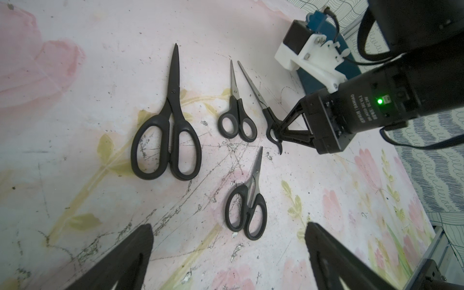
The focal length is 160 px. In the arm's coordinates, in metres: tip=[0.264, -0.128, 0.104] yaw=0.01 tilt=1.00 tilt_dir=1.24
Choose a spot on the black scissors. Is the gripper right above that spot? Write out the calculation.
Black scissors: pixel (171, 108)
Going straight down, the gripper lands at: (189, 230)
Gap right in the picture ≈ -0.036 m
Gap up in the picture ≈ 0.120 m
Picture right, in the arm's axes = (cos(yaw), sin(yaw)) = (cos(0.01), sin(0.01)) = (1.000, 0.010)
Picture up, in the arm's axes = (-sin(yaw), cos(yaw)) = (-0.010, 1.000)
Move = gap right · picture right + gap up · picture up = -0.036 · (1.000, 0.010) + 0.120 · (-0.010, 1.000) = (-0.037, 0.120) m
Goal = tip + move = (0.264, -0.128) + (-0.037, 0.120) = (0.227, -0.008) m
Distance to move = √((-0.037)² + 0.120²) = 0.126 m
Lined up (within 0.02 m)? 0.126 ≥ 0.02, so no
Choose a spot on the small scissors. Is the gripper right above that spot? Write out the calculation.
Small scissors: pixel (235, 114)
Going straight down, the gripper lands at: (189, 230)
Gap right in the picture ≈ 0.051 m
Gap up in the picture ≈ 0.139 m
Picture right, in the arm's axes = (cos(yaw), sin(yaw)) = (cos(0.01), sin(0.01)) = (1.000, 0.010)
Picture up, in the arm's axes = (-sin(yaw), cos(yaw)) = (-0.010, 1.000)
Move = gap right · picture right + gap up · picture up = 0.051 · (1.000, 0.010) + 0.139 · (-0.010, 1.000) = (0.050, 0.140) m
Goal = tip + move = (0.264, -0.128) + (0.050, 0.140) = (0.314, 0.012) m
Distance to move = √(0.050² + 0.140²) = 0.149 m
Lined up (within 0.02 m)? 0.149 ≥ 0.02, so no
